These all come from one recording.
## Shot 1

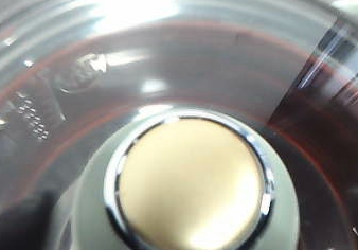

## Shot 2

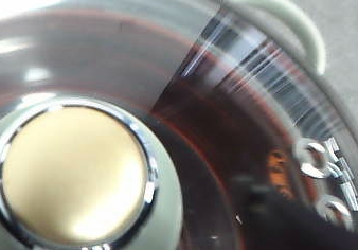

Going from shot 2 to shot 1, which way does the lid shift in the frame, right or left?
right

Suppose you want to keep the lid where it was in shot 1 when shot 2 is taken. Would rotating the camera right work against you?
yes

